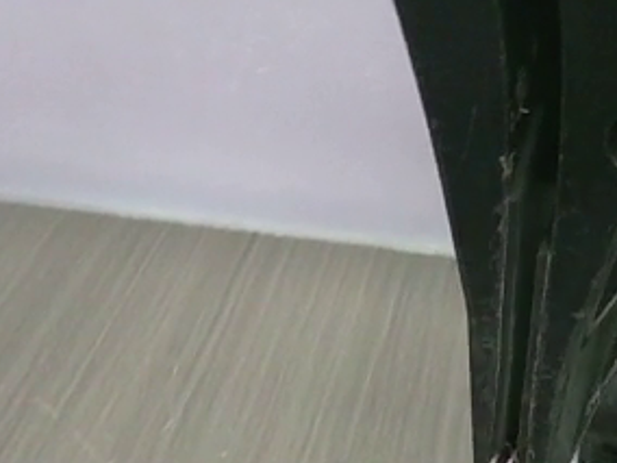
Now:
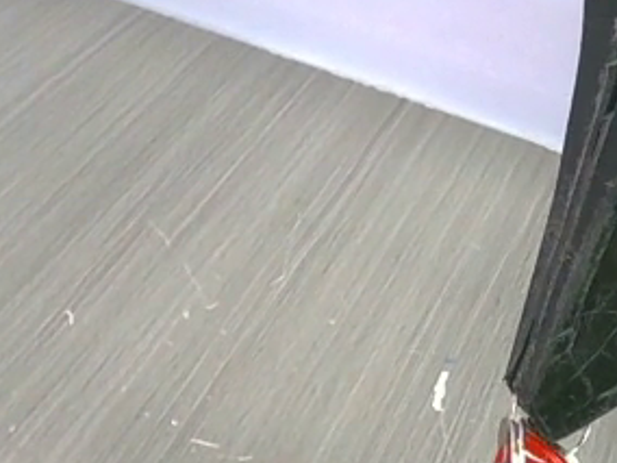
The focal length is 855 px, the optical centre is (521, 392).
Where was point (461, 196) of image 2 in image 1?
[324, 311]
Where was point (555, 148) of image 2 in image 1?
[402, 249]
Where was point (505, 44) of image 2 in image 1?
[336, 166]
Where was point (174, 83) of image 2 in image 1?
[33, 264]
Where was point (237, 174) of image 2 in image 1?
[110, 337]
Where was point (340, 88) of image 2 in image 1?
[192, 235]
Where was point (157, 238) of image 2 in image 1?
[43, 413]
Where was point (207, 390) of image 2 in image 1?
out of view
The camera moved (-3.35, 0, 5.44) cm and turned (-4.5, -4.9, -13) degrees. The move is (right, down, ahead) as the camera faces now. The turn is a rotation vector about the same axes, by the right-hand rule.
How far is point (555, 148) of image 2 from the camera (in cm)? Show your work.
In image 1: (402, 249)
Lens distortion: small
Corrected for the turn = (402, 249) rotated by (4.5, 4.9, 13) degrees = (517, 165)
Parallax in x = 517 - 555 = -38 px
Pixels from centre = 517 - 521 = -4 px
Depth = (focal length * move right - pixels from centre * move ahead) / parallax = (855 * (-3.35) - (-4) * 5.44) / (-38) = (-2864.25 - (-21.76)) / (-38) = -2842.49 / (-38) = 74.8 cm
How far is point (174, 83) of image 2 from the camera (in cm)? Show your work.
In image 1: (33, 264)
Lens distortion: small
Corrected for the turn = (33, 264) rotated by (4.5, 4.9, 13) degrees = (164, 105)
Parallax in y = 105 - 83 = 22 px
Pixels from centre = 105 - 392 = -287 px
Depth = (focal length * move down - pixels from centre * move ahead) / parallax = (855 * 0 - (-287) * 5.44) / 22 = (0 - (-1561.28)) / 22 = 1561.28 / 22 = 71.0 cm
